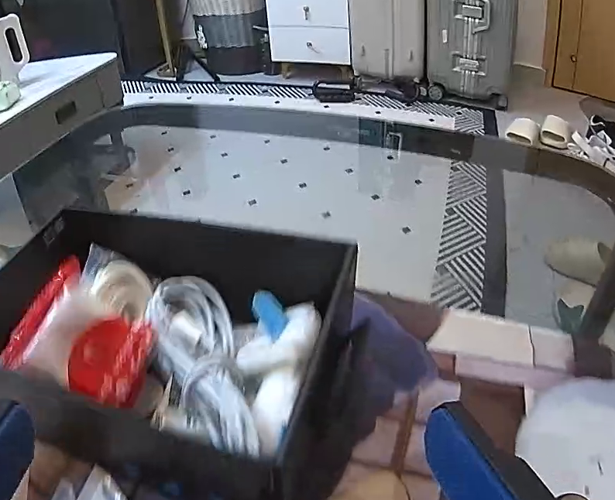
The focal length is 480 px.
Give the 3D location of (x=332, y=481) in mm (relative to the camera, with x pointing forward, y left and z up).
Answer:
(205, -15, -108)

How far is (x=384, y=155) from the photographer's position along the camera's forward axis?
496 mm

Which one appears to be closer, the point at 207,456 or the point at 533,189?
the point at 207,456

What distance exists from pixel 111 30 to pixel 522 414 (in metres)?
2.33

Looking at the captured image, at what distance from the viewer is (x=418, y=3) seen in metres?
1.58

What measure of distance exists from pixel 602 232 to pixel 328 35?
1.66 meters

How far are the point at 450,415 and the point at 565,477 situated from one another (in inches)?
6.30

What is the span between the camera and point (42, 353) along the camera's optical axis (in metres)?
0.18

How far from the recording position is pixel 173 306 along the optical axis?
0.24 metres

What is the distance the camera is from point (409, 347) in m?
0.27

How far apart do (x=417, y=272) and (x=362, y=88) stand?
166.2 centimetres

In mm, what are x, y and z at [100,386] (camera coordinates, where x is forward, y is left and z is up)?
(190, 90, -61)

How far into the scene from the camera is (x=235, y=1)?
183.7 centimetres

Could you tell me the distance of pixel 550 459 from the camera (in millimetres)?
208

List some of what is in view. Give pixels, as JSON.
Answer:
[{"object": "box", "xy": [316, 298]}]

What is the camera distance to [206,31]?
2.00 metres

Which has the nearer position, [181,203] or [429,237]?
[429,237]

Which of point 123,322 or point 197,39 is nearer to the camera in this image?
point 123,322
